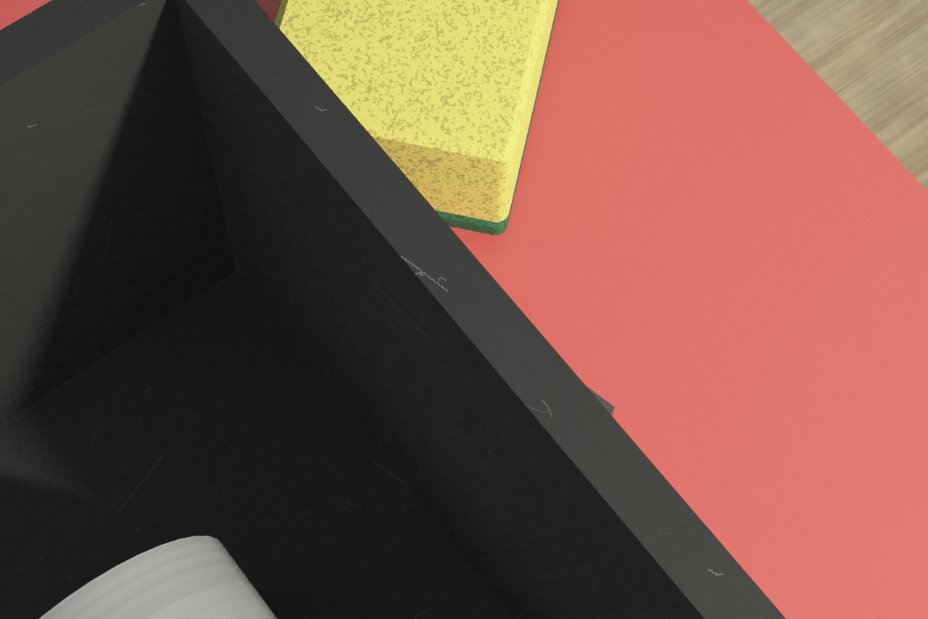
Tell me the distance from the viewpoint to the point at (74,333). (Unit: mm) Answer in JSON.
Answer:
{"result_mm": 384}
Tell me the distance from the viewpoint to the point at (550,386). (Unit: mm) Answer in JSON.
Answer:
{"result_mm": 276}
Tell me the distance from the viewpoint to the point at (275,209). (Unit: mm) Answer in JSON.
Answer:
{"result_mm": 341}
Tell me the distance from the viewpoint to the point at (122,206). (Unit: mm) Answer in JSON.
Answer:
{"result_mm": 355}
